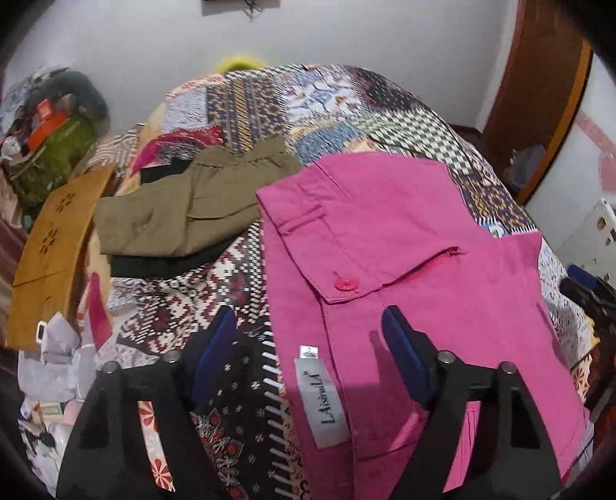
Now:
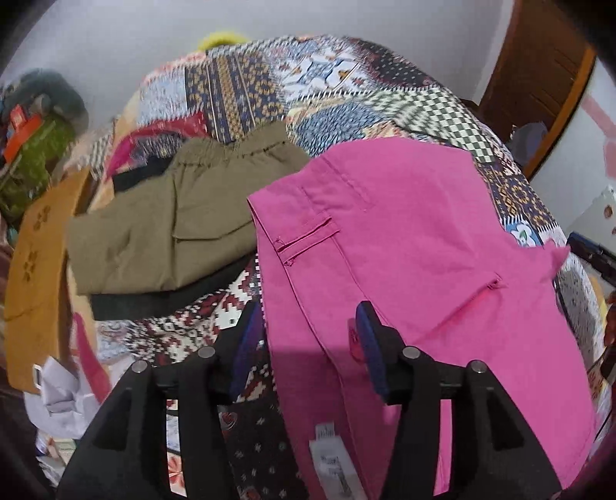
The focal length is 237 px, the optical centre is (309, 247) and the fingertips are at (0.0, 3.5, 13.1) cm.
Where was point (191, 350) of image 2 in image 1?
[188, 308]
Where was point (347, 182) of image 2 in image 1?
[334, 181]
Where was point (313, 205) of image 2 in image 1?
[307, 196]
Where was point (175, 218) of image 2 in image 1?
[191, 203]
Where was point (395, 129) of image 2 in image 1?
[369, 141]
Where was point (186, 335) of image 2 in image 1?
[187, 295]
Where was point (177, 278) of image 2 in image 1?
[187, 247]
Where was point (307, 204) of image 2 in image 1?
[302, 196]
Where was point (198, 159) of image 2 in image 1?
[213, 162]
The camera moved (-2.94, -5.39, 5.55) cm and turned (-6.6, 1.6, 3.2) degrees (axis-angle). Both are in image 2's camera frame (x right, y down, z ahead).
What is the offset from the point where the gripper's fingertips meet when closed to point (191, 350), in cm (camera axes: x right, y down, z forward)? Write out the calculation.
Match in image 1: (188, 308)
Lens distortion: too large to triangulate
Depth ≈ 20.8 cm
Right of the camera ≈ -12.3 cm
Down from the camera ≈ 10.7 cm
From the fingertips = (right, down, depth) - fingertips = (-12.3, 10.7, 20.8) - (0.0, 3.5, 13.1) = (-12.3, 7.2, 7.7) cm
If I closed now, would that point be between the fingertips? no
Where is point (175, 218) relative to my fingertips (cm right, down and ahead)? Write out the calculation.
Match in image 1: (191, 203)
Lens distortion: large, but it mostly cancels out here
Without the rotation = (191, 203) rotated by (6.6, -1.6, -3.2) degrees = (176, 180)
Parallax in y = 180 - 218 = -38 px
Pixels from centre = 180 - 247 = -67 px
Depth = (focal length * move down - pixels from centre * move ahead) / parallax = (237 * (-5.39) - (-67) * 5.55) / (-38) = (-1277.43 - (-371.85)) / (-38) = -905.58 / (-38) = 23.8 cm
Right of the camera ≈ -15.2 cm
Down from the camera ≈ -3.4 cm
From the fingertips = (right, down, depth) - fingertips = (-15.2, -3.4, 23.8) - (0.0, 3.5, 13.1) = (-15.2, -6.9, 10.7) cm
If I closed now, would that point be between the fingertips? no
